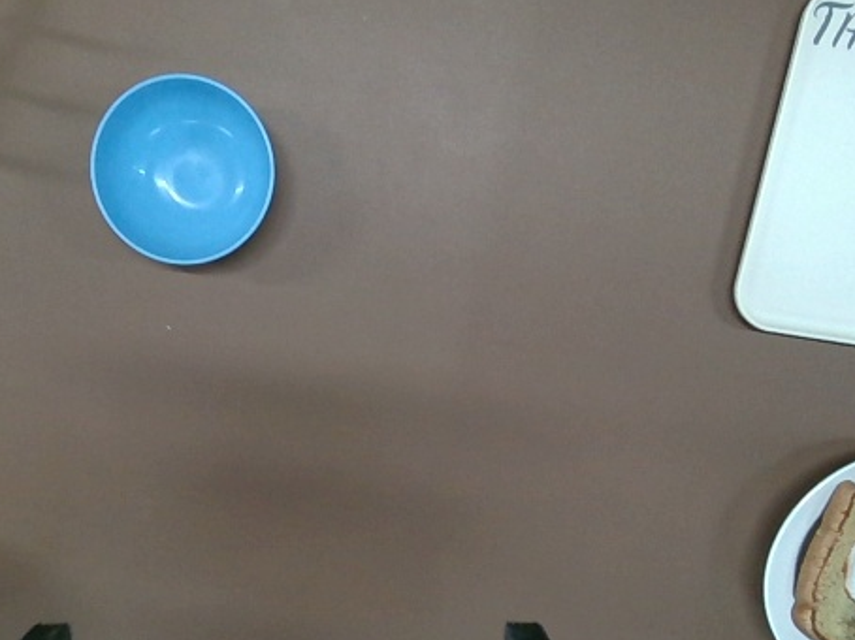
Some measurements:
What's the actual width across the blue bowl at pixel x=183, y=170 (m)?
~0.134 m.
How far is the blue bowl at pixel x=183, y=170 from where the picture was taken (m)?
~0.562 m.
